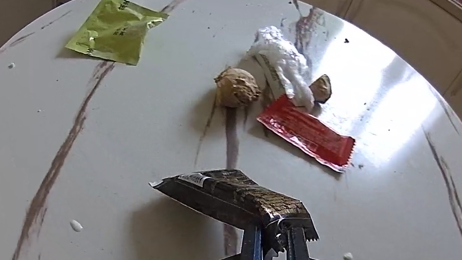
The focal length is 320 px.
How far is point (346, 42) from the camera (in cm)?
41.8
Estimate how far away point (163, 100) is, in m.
0.240
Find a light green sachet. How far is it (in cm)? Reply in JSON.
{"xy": [112, 33], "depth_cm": 26.5}
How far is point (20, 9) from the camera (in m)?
0.650
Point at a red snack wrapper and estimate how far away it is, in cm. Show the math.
Location: (305, 131)
Endpoints: (268, 107), (349, 158)
Apparent span = √((349 - 268)² + (158 - 107)²) = 96 px
Actual span ≈ 7.9 cm
Depth = focal length × actual span / apparent span = 320 × 7.9 / 96 = 26.3 cm
